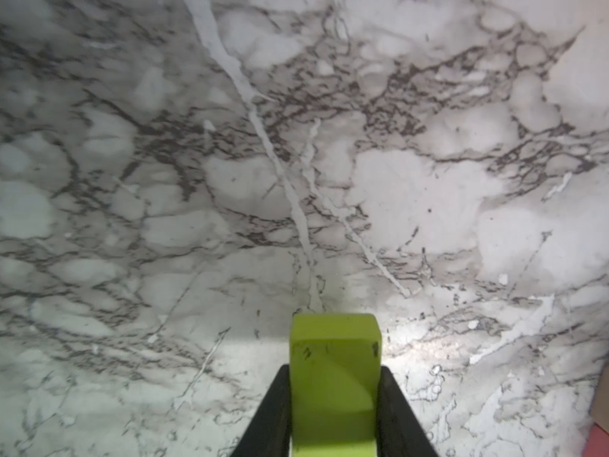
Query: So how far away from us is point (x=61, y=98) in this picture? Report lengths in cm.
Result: approximately 10.5 cm
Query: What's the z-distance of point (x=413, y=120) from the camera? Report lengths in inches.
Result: approximately 3.9 in
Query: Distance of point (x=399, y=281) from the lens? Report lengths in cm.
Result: approximately 10.8 cm
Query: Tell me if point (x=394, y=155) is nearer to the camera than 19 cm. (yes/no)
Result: yes
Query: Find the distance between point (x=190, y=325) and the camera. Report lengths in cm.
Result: approximately 11.6 cm
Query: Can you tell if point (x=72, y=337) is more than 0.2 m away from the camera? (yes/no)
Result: no
